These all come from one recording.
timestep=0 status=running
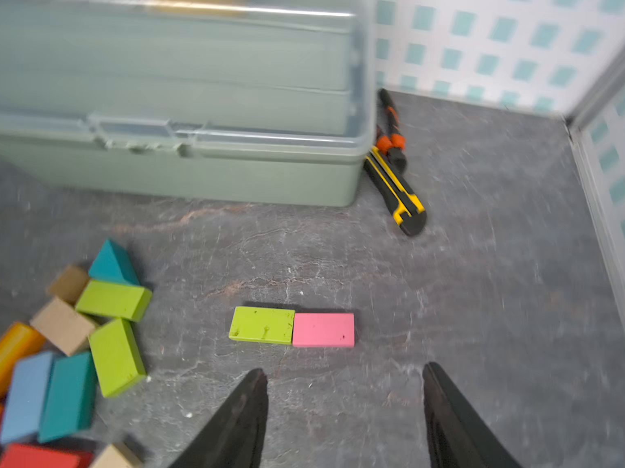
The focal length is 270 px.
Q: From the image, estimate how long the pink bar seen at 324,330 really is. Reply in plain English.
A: It measures roughly 61 mm.
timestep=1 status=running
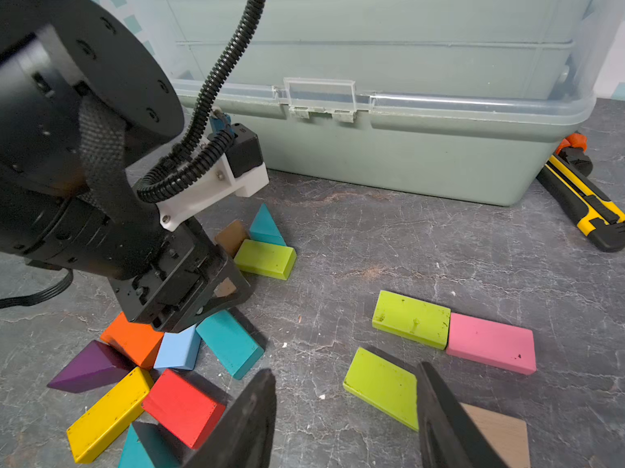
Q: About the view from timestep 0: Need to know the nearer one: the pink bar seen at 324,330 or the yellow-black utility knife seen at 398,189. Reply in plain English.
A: The pink bar is nearer the lens.
